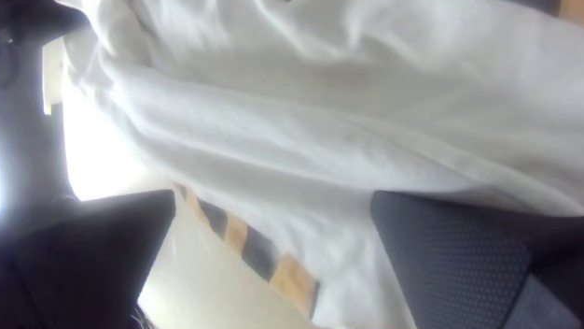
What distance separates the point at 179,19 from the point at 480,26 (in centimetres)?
10.5

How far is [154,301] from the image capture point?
354 millimetres

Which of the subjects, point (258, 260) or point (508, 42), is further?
point (258, 260)

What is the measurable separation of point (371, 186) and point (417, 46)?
0.043 m

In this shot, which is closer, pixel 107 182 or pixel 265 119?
pixel 265 119

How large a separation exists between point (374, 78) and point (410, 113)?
0.047ft

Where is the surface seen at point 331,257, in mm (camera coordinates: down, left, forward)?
(34, -15, 115)

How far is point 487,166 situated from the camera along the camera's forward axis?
0.072m

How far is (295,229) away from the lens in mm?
120

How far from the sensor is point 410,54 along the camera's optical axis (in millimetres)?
78

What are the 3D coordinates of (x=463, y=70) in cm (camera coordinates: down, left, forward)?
(-2.3, -4.5, 7.3)

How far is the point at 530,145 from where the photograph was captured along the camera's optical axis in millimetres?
77

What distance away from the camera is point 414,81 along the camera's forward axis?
0.081m

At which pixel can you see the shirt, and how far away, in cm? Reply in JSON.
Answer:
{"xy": [294, 80], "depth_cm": 9.8}

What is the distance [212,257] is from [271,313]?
6.0cm

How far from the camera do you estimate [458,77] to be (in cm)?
7.4

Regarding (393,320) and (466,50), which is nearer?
(466,50)

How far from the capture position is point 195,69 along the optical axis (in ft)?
0.379
